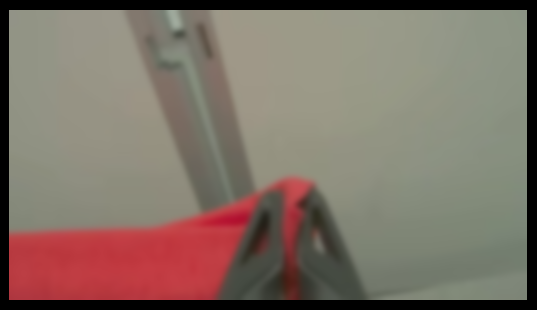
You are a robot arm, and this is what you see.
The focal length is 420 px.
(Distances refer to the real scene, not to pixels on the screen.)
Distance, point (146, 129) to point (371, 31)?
Straight line: 26.7 cm.
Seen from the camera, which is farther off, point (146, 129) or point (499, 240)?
It's point (499, 240).
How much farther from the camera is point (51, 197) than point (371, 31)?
It's 7.6 cm deeper.
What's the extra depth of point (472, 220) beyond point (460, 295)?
Close to 27.5 cm.
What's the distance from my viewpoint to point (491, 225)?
The camera is 55.8 cm from point (491, 225).
